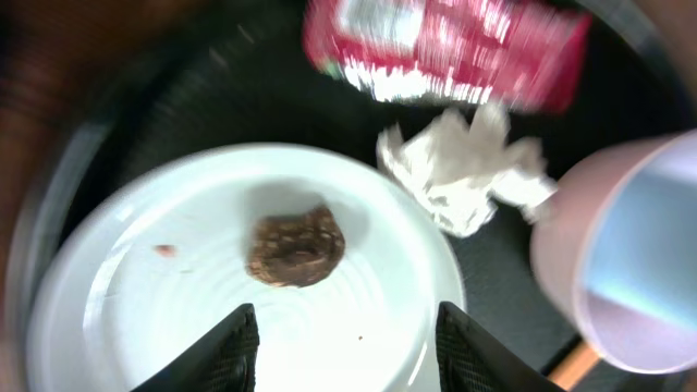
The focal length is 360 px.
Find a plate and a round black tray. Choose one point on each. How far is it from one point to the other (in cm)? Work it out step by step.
Plate: pixel (134, 298), depth ≈ 16.0 cm
Round black tray: pixel (223, 87), depth ≈ 15.3 cm
Difference in the image plane ≈ 10.4 cm
Depth difference = 16.0 - 15.3 = 0.7 cm
Distance = √(difference in the image plane² + depth difference²) = √(10.4² + 0.7²) = 10.4 cm
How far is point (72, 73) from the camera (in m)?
0.14
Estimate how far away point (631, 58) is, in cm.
18.1
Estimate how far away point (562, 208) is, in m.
0.17
